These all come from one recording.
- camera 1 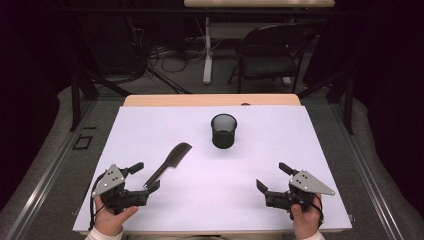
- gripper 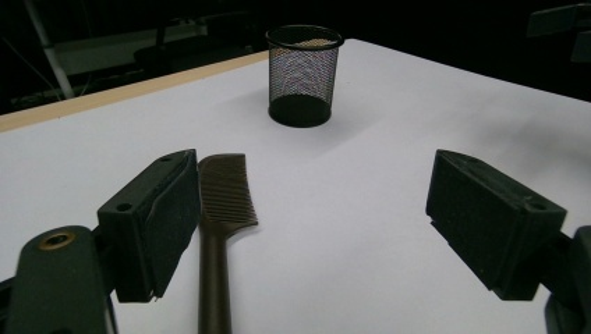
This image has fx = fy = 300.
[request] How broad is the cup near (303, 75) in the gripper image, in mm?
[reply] 76
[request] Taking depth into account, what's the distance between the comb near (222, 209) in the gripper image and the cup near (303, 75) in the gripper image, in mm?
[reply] 172
